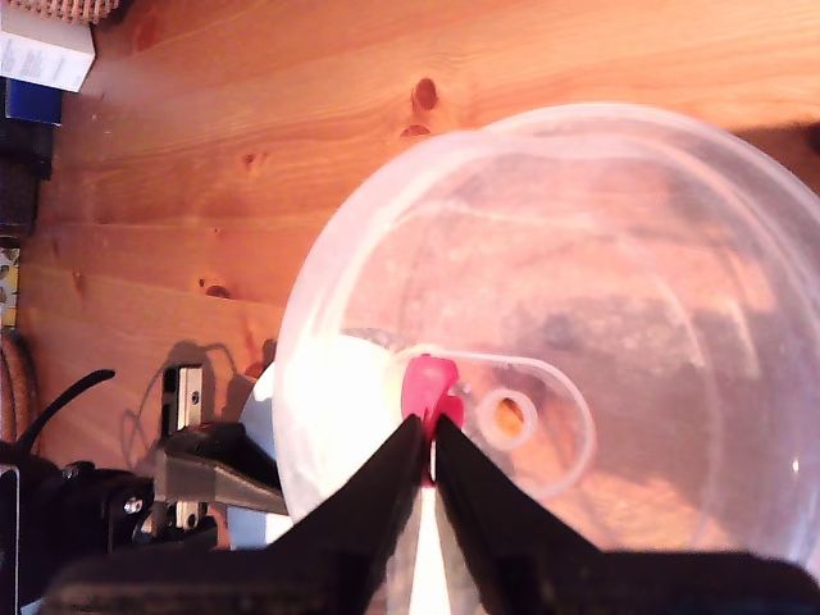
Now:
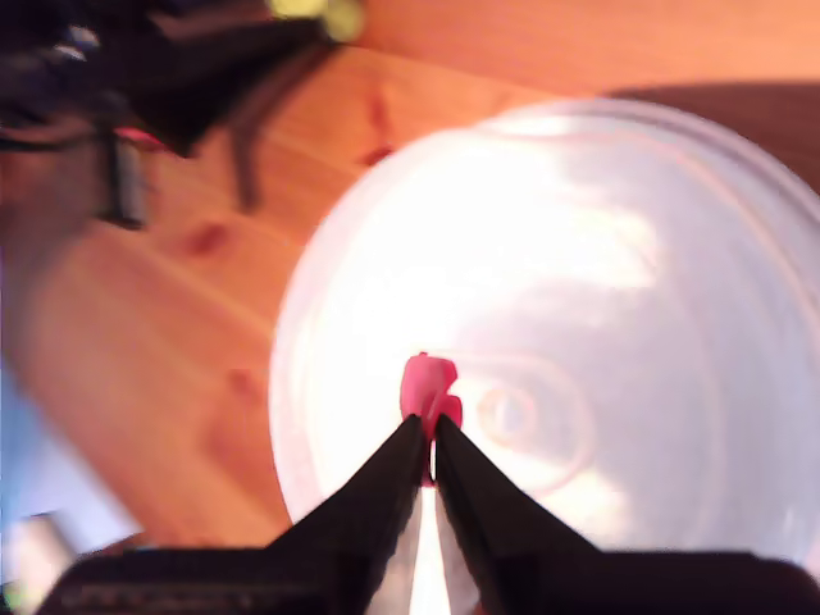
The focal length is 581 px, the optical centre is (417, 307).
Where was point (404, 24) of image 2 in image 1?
[256, 281]
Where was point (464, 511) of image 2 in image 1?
on the gripper
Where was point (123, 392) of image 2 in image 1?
hidden
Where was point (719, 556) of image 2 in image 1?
on the gripper
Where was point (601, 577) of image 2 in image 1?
on the gripper
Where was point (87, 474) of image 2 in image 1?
out of view
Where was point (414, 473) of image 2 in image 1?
on the gripper
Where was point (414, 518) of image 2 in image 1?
on the gripper
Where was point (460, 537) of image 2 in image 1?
on the gripper
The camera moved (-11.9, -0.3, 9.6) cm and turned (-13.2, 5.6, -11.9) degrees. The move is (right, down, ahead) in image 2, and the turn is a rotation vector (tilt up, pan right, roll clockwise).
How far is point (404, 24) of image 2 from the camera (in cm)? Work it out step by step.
Match in image 1: (256, 281)
Lens distortion: small
Corrected for the turn = (256, 281) rotated by (13.2, -5.6, 11.9) degrees = (208, 98)
Disparity in x = 208 − 404 = -196 px
Pixels from centre = 208 − 417 = -209 px
Depth = (focal length × move right − pixels from centre × move ahead) / disparity = (581 × (-11.9) − (-209) × 9.6) / (-196) = (-6913.9 − (-2006.4)) / (-196) = -4907.5 / (-196) = 25.0 cm
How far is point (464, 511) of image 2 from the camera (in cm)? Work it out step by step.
Match in image 1: it moves with the camera, so can't triangulate
Depth ≈ 8.9 cm
